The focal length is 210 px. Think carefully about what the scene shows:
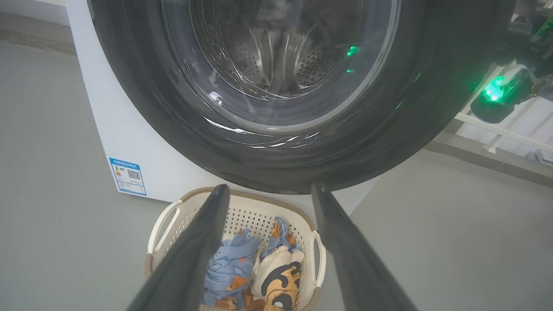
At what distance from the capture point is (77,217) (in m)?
0.479

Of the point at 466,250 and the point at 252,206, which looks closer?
the point at 252,206

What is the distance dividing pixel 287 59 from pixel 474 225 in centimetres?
104.0

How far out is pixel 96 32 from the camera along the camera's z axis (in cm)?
28.3

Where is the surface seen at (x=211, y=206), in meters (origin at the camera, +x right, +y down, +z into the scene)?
(-0.027, 0.016, 0.087)

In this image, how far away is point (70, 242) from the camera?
0.439 meters

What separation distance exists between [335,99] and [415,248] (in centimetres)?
60.8

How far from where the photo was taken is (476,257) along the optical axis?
71.8cm

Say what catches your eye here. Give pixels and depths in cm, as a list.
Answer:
- washing machine (130, 130): 41.0 cm

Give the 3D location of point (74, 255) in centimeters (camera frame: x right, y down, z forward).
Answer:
(-42.0, 18.1, 42.1)

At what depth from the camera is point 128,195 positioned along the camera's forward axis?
55.9 centimetres

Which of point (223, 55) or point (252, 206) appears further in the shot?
point (252, 206)

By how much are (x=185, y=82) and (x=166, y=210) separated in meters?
0.225

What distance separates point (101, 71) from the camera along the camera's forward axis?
0.338 metres

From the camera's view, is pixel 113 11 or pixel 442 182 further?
pixel 442 182

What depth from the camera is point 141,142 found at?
42.8 centimetres

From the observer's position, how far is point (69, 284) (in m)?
0.384

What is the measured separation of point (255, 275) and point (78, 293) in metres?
0.333
